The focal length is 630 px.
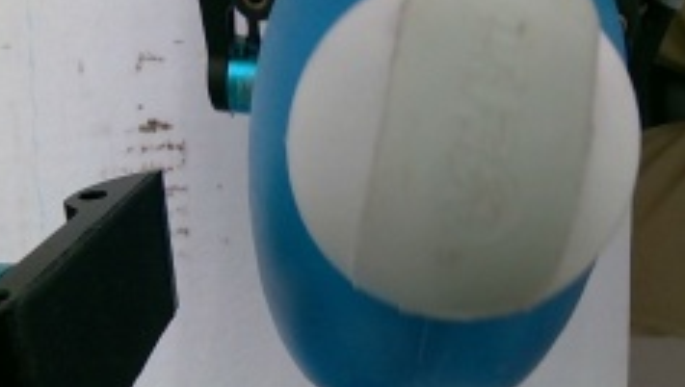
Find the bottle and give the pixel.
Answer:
(406, 362)

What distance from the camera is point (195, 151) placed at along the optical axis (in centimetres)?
32.2

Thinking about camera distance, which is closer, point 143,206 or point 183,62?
point 143,206

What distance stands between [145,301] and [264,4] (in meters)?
0.061

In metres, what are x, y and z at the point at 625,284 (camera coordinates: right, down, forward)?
(0.145, 0.046, 0.311)

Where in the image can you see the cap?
(463,131)

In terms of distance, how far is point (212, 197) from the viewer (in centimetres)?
32.4

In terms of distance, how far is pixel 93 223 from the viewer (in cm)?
8.4

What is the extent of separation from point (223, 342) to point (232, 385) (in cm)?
2.4

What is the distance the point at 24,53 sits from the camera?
32.5cm

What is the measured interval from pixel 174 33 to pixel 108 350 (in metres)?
0.258

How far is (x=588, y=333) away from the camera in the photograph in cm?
31.6

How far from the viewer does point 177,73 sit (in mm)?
320

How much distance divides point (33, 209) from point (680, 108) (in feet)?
1.596

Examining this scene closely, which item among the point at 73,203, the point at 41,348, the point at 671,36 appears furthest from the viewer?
the point at 671,36

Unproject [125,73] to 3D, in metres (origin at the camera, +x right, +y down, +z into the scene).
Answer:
(-0.108, -0.060, 0.322)

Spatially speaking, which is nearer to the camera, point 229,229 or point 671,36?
point 229,229

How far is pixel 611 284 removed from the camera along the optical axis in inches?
12.30

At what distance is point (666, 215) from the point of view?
439 mm
